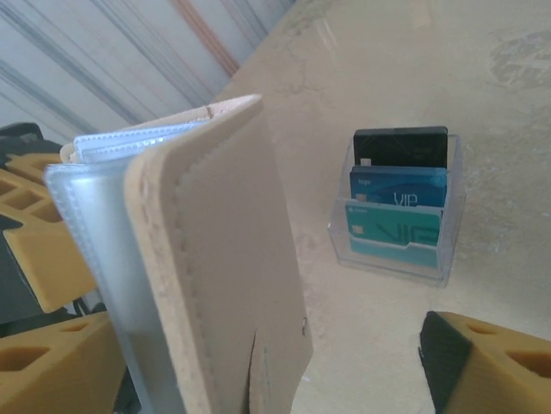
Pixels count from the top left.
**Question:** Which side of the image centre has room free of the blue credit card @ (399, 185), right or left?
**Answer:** left

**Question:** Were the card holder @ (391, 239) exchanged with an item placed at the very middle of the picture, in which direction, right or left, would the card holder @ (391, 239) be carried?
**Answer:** left

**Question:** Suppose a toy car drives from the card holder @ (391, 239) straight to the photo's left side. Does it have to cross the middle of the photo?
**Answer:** yes

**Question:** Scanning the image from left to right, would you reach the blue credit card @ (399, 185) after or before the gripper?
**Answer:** after

